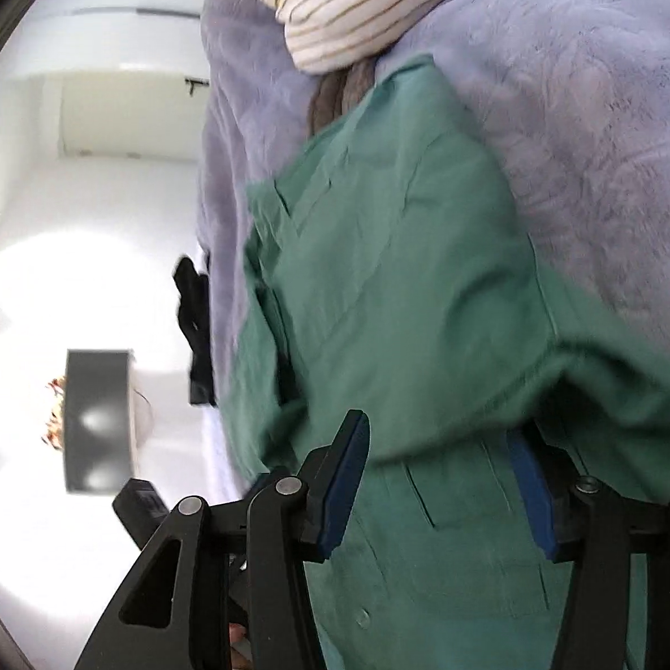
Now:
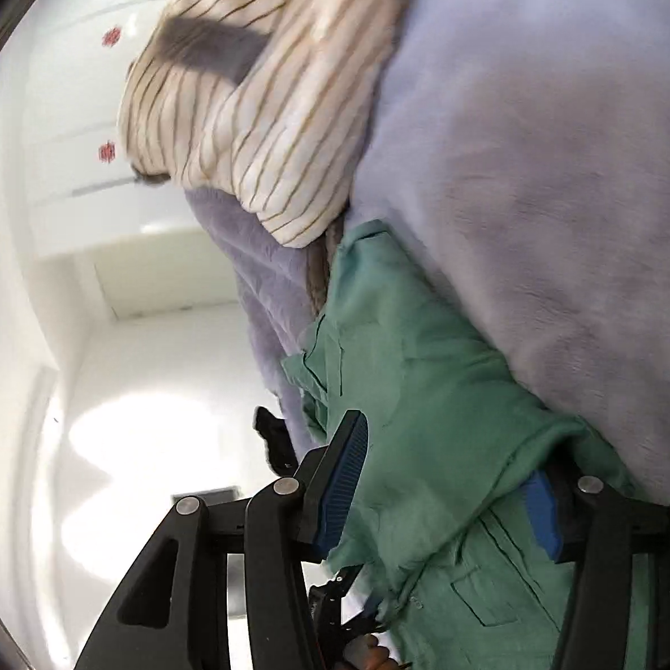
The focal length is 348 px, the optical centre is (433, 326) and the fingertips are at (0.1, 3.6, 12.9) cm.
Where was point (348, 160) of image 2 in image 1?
[425, 2]
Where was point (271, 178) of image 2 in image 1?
out of view
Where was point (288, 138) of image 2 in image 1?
out of view
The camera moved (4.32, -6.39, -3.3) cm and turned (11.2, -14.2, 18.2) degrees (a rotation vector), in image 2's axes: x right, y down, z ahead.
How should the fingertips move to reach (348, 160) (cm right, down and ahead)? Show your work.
In image 1: (425, 2)
Lens distortion: too large to triangulate
Depth ≈ 25.7 cm
Right of the camera ≈ -7.0 cm
Down from the camera ≈ -13.6 cm
From the fingertips = (right, down, depth) - fingertips = (-7.0, -13.6, 25.7) - (0.1, 3.6, 12.9) = (-7.1, -17.2, 12.8) cm
Is that point where the fingertips would close? no
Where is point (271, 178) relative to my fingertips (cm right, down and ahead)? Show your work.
In image 1: out of view, so can't triangulate
Depth ≈ 25.7 cm
Right of the camera ≈ -14.1 cm
Down from the camera ≈ -12.7 cm
From the fingertips = (right, down, depth) - fingertips = (-14.1, -12.7, 25.7) - (0.1, 3.6, 12.9) = (-14.2, -16.3, 12.8) cm
Is that point where the fingertips would close? no
